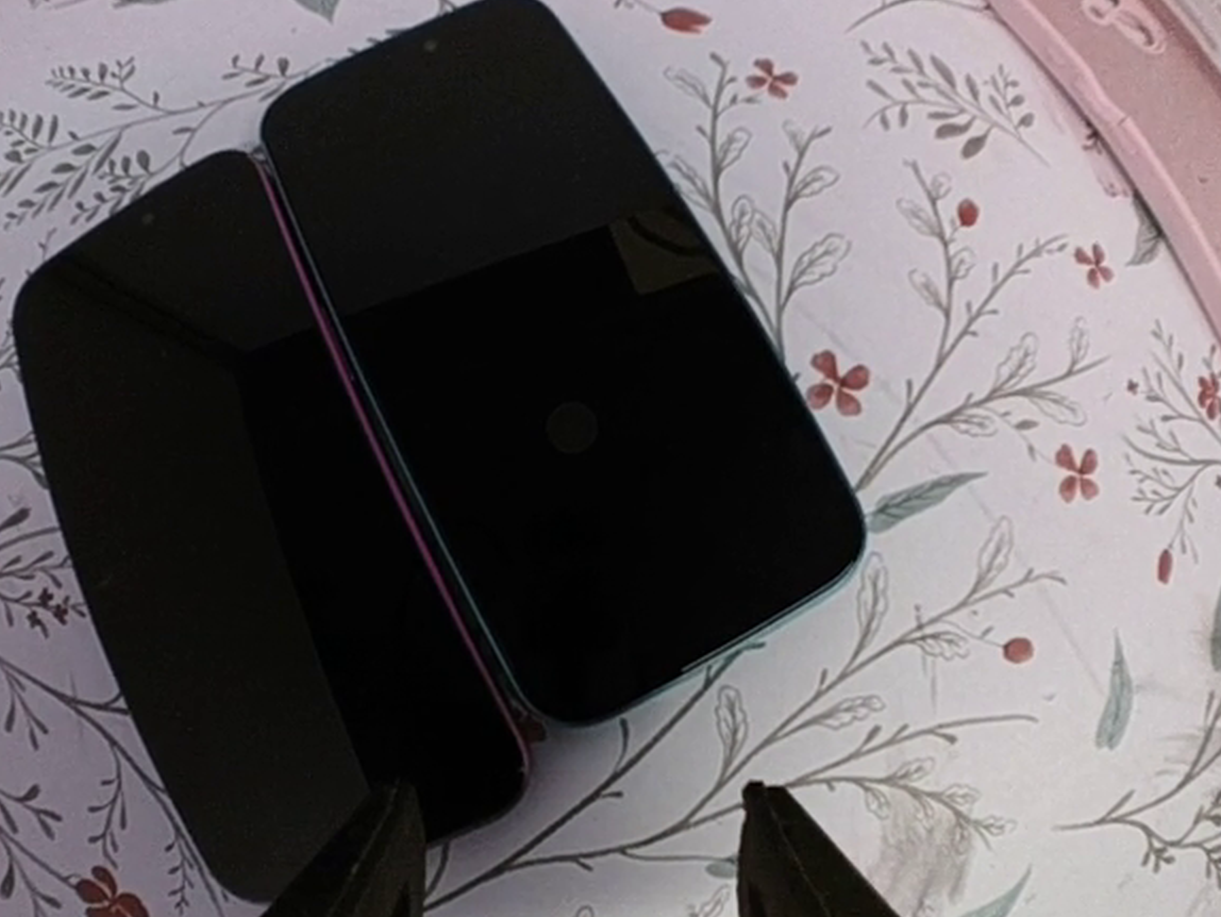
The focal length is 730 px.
How far into the scene is the pink case at <1117, 39>, counting from the camera?
1. 107 millimetres
2. 156 millimetres
2
Is the phone at <624, 479> small enough across to fit a 200 millimetres opening?
1. Yes
2. No
1
How far away does the phone at <624, 479> sit from the point where this was shot?
1. 127 millimetres
2. 64 millimetres
3. 32 millimetres
1
